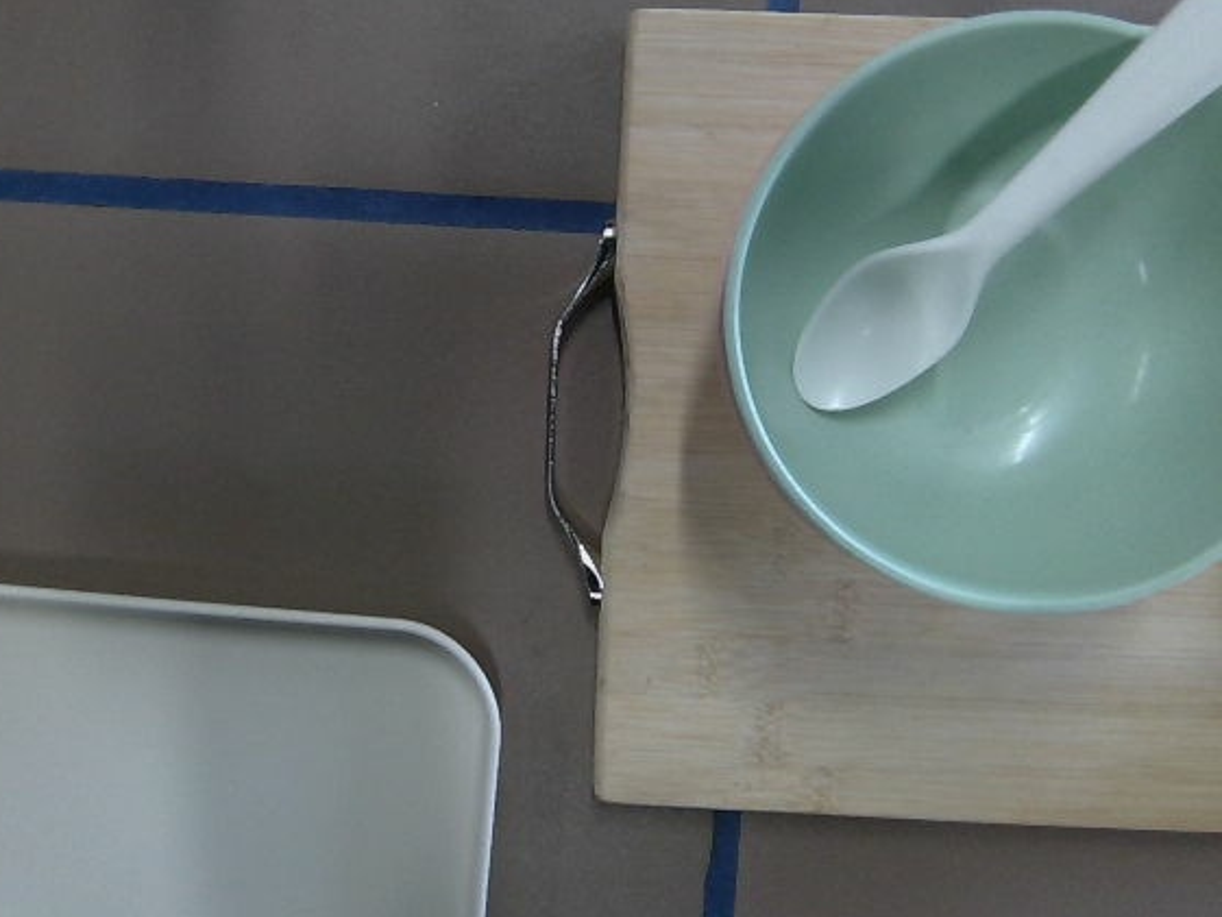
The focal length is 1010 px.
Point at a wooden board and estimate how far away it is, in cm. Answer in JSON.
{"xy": [774, 676], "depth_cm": 30.4}
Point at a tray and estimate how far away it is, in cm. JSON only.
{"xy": [57, 763], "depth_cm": 32.7}
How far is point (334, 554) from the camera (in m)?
0.324
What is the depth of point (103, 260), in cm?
32.0
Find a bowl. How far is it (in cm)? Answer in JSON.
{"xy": [1040, 478], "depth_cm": 26.8}
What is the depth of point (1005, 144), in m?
0.261
